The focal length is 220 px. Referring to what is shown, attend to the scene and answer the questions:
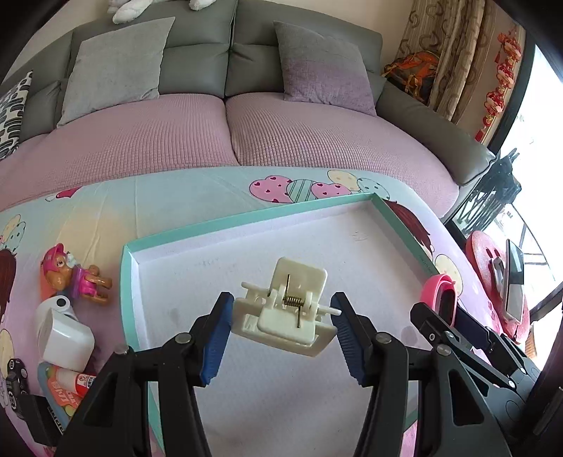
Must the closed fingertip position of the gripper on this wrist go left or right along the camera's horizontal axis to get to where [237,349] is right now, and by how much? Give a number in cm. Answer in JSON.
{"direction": "left", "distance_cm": 3.2}

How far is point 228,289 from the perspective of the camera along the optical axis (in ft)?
0.581

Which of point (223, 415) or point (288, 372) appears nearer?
point (223, 415)

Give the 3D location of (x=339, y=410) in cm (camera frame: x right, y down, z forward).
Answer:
(4.6, 13.2, 12.7)

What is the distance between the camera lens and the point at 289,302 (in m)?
0.105

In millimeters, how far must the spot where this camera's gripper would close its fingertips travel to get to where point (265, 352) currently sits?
55

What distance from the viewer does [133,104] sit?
1.413 ft

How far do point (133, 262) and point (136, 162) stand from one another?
0.227m

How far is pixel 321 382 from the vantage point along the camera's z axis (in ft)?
0.462

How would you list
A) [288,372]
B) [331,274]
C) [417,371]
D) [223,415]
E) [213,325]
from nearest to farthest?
[417,371] < [213,325] < [223,415] < [288,372] < [331,274]

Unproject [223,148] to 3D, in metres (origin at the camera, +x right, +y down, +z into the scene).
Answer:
(-0.108, -0.178, 0.376)

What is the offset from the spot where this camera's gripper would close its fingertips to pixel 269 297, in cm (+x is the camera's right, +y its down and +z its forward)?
(-0.5, -0.7, -2.6)

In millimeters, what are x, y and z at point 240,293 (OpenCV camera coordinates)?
(-34, 43, 177)

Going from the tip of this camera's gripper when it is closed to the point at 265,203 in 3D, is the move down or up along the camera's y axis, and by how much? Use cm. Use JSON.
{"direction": "up", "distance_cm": 8.1}

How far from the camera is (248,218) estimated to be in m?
0.198

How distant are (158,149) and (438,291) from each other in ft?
1.450

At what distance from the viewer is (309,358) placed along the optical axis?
152 mm

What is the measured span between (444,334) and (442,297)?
0.075 m

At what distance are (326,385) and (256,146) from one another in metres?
0.397

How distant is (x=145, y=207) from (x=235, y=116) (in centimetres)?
44.3

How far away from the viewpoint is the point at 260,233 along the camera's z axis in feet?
0.714

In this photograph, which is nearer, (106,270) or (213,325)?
(213,325)

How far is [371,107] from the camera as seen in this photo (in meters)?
0.688

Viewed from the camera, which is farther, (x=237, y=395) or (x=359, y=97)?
(x=359, y=97)

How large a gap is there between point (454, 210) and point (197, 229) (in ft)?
3.450

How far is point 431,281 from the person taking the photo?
0.148 m

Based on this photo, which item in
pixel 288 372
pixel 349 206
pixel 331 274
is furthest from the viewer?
pixel 349 206
